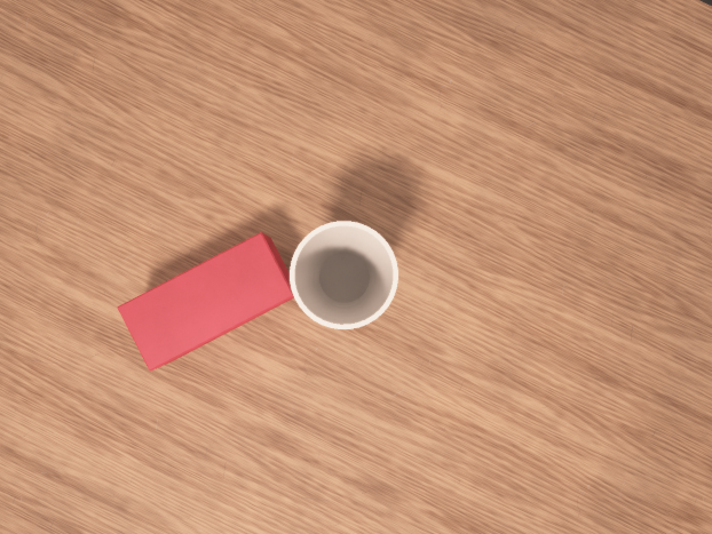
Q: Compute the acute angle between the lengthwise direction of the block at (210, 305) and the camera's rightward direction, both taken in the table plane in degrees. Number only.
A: 28
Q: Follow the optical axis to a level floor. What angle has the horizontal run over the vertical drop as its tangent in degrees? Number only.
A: 2
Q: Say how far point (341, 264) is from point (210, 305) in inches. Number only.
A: 4.2
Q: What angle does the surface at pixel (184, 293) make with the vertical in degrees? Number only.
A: 90
